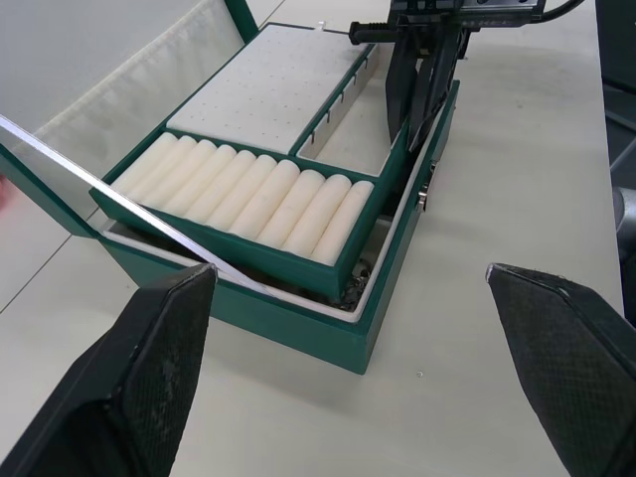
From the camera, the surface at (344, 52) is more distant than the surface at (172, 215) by 0.091m.
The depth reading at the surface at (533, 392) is 0.079m.
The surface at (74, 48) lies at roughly 0.231m from the camera.
